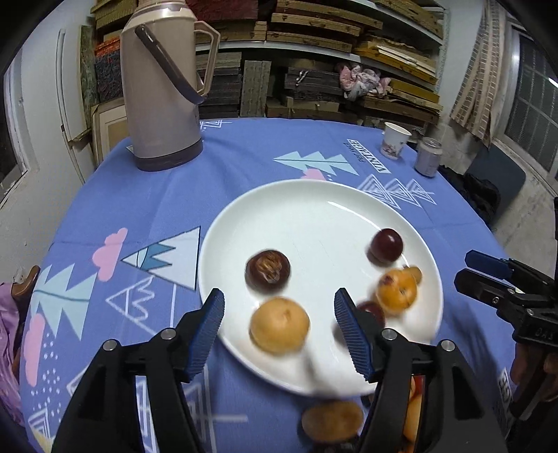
what is distance of the tall beige thermos seen at (161,83) to the camera
A: 13.8 centimeters
B: 24.5 centimeters
C: 43.5 centimeters
B
Tell me the distance between the camera and the dark brown fruit seen at (267,270).
A: 19.1 centimeters
B: 4.6 centimeters
C: 9.3 centimeters
D: 39.1 centimeters
A
Can you tell how far the dark red plum seen at (386,244) is from the camera?
A: 21.5 centimeters
B: 12.0 centimeters
C: 3.7 centimeters
D: 6.7 centimeters
A
Tell me how far it is between the tall beige thermos seen at (161,83) and the white plate seen at (314,206).
A: 59.1 centimeters
B: 32.2 centimeters
B
Can you tell how much farther the camera is from the white plate seen at (314,206) than from the surface at (209,258)?
A: 9.1 centimeters
B: 5.3 centimeters
C: 15.6 centimeters
A
What depth would a depth sensor at the camera report for the surface at (382,268)?
A: 51.3 centimeters
B: 23.2 centimeters
C: 34.5 centimeters
D: 76.2 centimeters
B
Which is nearest the camera out of the surface at (409,299) and the surface at (338,169)?
A: the surface at (409,299)
B: the surface at (338,169)
A
